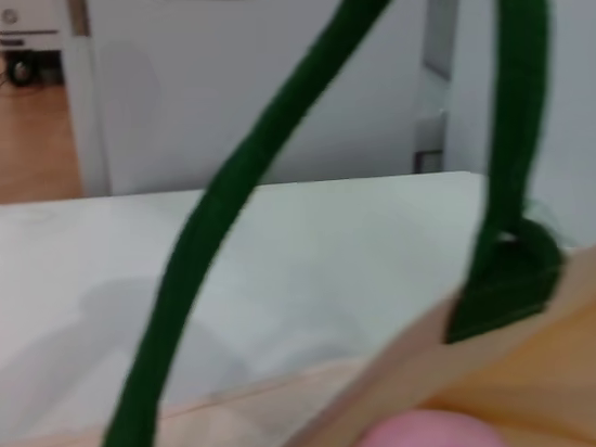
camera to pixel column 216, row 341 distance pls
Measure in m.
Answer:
0.49 metres
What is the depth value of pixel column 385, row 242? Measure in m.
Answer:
0.63 metres
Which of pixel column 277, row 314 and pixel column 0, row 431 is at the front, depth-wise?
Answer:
Pixel column 0, row 431
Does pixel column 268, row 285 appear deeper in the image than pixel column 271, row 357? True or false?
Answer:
True
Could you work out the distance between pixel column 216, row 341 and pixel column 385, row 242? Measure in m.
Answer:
0.21 metres
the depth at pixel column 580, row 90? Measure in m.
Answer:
0.59 metres
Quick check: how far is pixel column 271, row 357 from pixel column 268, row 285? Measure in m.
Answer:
0.10 metres
